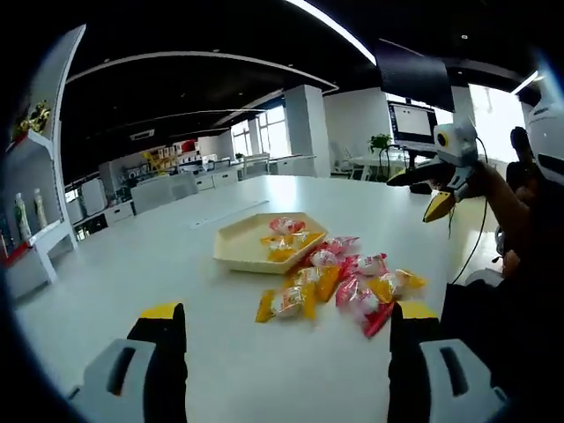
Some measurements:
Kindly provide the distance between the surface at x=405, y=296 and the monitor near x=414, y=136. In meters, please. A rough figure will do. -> 0.92
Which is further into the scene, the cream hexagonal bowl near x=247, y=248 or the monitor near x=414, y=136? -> monitor
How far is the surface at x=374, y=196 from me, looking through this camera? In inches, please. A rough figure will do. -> 23
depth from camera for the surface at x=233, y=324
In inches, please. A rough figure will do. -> 7
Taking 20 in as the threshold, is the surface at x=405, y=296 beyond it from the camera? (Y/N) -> N.
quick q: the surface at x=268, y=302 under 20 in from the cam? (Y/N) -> Y.
